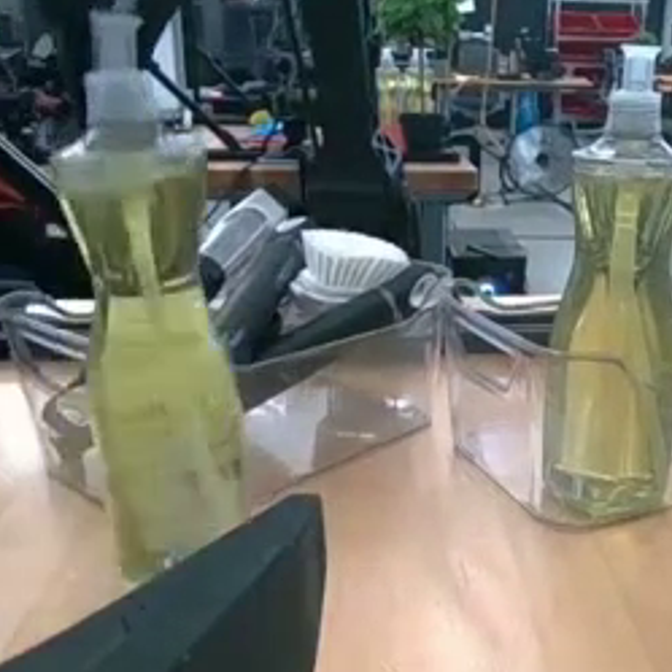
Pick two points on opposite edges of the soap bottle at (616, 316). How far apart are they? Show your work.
Physical size ≈ 25.9 cm
Edge pixels: (603, 520), (634, 46)
Size in the image = √((634 − 603)² + (520 − 46)²) = 475 px
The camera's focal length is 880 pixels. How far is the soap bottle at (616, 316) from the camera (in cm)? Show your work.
Distance from the camera = focal length × physical size / size in the image = 880 × 25.9 / 475 = 48.0 cm
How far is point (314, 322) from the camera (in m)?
0.550
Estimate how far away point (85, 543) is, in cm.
48.0
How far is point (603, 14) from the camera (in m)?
3.910
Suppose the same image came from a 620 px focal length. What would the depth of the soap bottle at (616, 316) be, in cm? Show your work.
Distance from the camera = focal length × physical size / size in the image = 620 × 25.9 / 475 = 33.8 cm
